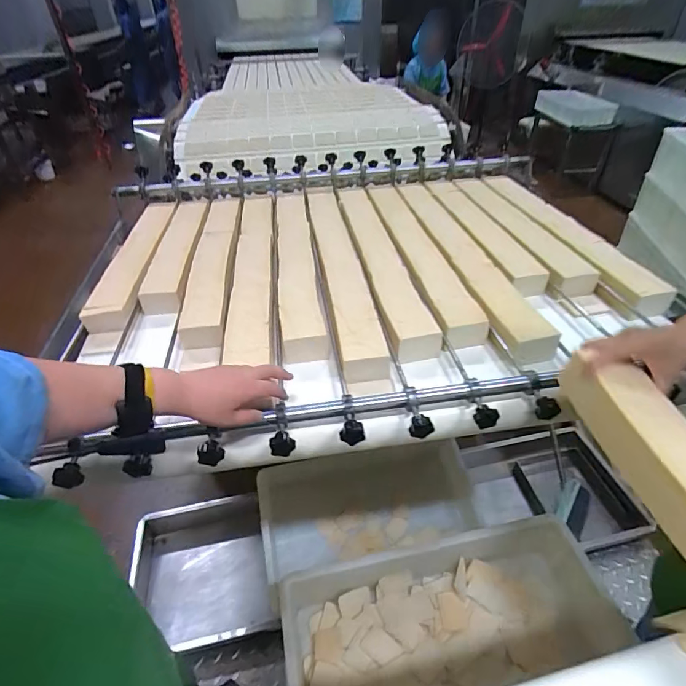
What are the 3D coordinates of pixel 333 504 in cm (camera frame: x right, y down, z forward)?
(-3.2, 53.7, 143.6)

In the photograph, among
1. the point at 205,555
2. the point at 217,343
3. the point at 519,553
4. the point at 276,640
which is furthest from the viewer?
the point at 205,555

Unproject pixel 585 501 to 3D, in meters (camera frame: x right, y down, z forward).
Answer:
(0.891, 0.582, 1.586)

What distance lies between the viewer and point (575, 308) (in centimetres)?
86.6

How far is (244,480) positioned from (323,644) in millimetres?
921

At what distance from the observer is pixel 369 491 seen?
1412mm

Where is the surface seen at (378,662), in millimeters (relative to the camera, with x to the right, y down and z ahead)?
(74, 653, 882)

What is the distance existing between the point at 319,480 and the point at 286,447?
89.9 centimetres

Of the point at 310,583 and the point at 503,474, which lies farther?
the point at 503,474

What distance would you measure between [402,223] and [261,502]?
973mm

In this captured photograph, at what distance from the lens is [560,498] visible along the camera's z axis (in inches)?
56.97

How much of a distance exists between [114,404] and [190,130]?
181.8cm

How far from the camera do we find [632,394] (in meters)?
0.51

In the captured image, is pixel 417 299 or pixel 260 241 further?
pixel 260 241

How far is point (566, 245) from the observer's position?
39.38 inches

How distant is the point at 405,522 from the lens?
141.9 centimetres

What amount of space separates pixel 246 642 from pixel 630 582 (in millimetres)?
1142

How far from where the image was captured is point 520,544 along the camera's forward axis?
1.03 metres

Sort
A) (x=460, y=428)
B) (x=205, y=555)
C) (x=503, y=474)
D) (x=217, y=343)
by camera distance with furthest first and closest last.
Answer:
(x=503, y=474) → (x=205, y=555) → (x=217, y=343) → (x=460, y=428)

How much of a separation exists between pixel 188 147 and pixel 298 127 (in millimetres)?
450

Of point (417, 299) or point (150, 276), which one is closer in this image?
point (417, 299)

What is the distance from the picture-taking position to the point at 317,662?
90.3cm

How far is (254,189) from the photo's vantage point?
136.1cm
